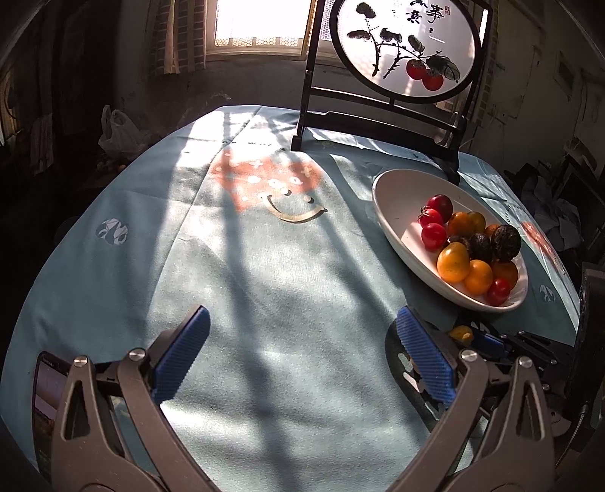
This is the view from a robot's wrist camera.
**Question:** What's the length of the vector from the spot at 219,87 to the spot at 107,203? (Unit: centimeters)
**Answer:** 95.6cm

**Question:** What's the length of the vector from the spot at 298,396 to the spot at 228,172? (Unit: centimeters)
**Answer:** 27.1cm

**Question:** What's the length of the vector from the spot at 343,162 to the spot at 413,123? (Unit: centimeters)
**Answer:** 85.9cm

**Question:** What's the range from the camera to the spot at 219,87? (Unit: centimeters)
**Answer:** 87.7cm

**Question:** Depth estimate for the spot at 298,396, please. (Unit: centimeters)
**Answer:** 13.3cm

